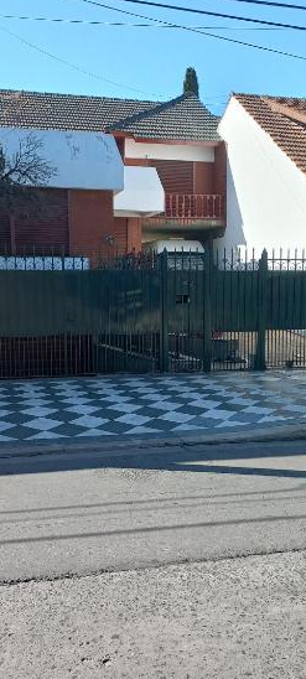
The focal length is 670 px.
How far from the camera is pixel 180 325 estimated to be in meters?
11.9

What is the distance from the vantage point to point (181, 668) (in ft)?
9.66

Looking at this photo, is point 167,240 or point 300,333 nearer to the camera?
point 300,333

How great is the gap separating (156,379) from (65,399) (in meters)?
2.11

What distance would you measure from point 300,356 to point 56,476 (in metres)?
7.75

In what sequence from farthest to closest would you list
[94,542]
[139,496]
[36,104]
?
[36,104], [139,496], [94,542]

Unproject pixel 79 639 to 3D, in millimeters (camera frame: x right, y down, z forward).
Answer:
(-360, 1475, 3213)

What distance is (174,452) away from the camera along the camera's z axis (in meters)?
7.24

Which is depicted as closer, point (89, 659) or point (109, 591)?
point (89, 659)

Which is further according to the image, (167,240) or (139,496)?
(167,240)

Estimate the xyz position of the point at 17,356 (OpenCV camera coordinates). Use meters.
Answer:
(-2.33, 0.30, 11.62)

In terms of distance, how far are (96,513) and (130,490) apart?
69 cm

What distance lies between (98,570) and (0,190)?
802 centimetres

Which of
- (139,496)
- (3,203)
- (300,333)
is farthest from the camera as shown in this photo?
(300,333)

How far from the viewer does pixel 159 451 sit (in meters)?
7.33

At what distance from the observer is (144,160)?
78.9 feet

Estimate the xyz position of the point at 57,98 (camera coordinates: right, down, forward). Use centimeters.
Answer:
(-330, -833, 2382)

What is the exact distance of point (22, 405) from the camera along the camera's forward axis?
9.46 m

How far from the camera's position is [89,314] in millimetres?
11519

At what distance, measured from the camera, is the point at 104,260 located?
12396 mm

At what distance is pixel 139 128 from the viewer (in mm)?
23832

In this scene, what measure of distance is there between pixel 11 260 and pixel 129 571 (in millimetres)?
10508

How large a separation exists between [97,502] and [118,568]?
139 centimetres
